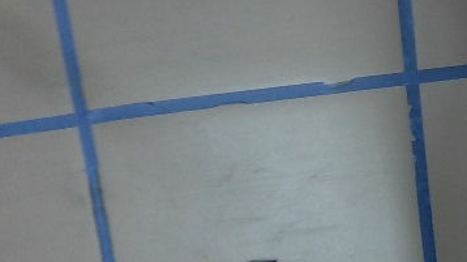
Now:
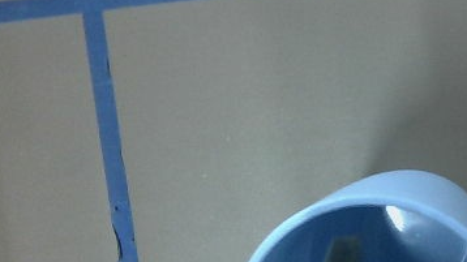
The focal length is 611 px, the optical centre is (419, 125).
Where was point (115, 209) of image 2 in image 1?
out of view
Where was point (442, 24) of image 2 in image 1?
out of view
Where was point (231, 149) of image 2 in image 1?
out of view
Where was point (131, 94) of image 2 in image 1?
out of view
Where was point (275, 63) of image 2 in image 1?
out of view
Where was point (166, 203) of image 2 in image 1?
out of view
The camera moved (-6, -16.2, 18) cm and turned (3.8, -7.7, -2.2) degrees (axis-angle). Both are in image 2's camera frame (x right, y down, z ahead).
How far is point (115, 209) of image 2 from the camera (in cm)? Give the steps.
Same point in image 1: out of view, so can't triangulate
Estimated depth ~ 27.4 cm
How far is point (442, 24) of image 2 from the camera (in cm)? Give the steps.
Same point in image 1: out of view, so can't triangulate
Estimated depth ~ 25.0 cm
